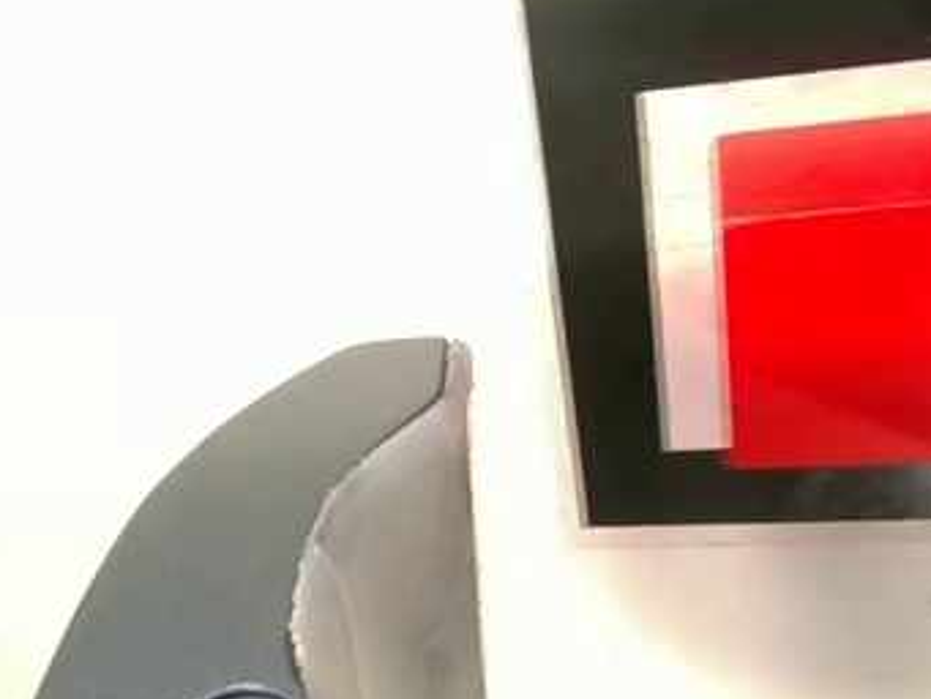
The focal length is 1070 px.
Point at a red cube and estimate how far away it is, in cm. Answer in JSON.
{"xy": [877, 241], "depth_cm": 14.1}
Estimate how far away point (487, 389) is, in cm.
21.2
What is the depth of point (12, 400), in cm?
23.5
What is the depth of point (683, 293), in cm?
19.3
